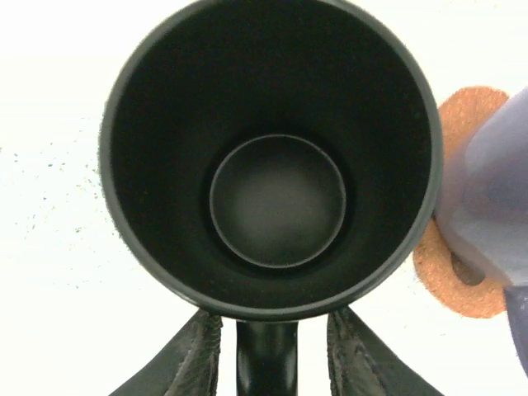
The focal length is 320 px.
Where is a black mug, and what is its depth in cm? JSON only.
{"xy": [270, 143], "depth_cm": 12.9}
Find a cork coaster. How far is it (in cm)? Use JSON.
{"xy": [470, 296], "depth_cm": 15.5}
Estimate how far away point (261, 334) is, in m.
0.086
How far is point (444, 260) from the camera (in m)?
0.158
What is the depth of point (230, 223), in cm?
12.5
